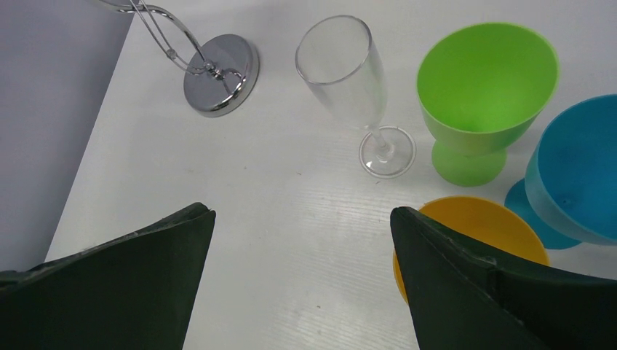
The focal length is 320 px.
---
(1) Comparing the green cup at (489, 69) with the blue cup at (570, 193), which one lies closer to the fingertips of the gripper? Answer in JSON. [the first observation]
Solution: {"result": "green cup"}
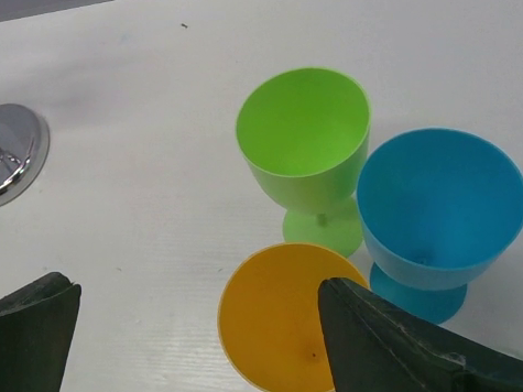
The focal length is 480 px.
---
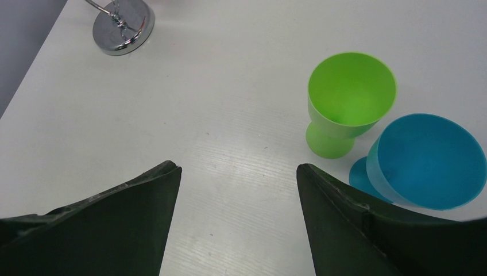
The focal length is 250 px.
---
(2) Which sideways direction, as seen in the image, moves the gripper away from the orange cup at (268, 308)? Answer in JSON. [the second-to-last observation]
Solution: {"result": "left"}
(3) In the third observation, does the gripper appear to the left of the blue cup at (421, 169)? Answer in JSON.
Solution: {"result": true}
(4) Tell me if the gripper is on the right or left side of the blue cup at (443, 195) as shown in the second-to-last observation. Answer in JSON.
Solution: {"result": "left"}
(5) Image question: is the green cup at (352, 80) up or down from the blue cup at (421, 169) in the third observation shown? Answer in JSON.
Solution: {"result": "up"}
